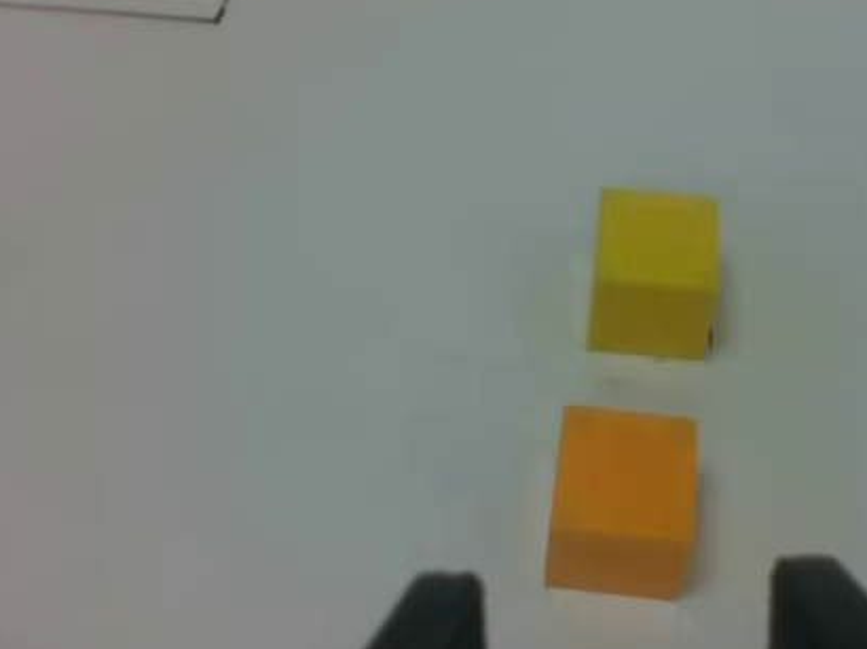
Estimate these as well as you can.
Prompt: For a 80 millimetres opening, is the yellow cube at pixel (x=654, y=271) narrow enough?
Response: Yes

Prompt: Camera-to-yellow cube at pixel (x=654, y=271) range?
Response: About 402 millimetres from the camera.

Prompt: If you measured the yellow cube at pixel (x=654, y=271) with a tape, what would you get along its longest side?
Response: I'd guess 55 millimetres.

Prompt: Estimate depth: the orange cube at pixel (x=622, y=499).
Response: It's roughly 352 millimetres from the lens.

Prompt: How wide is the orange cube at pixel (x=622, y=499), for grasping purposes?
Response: About 39 millimetres, judging by the image.

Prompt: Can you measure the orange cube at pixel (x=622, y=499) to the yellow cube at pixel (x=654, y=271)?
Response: My estimate is 82 millimetres.

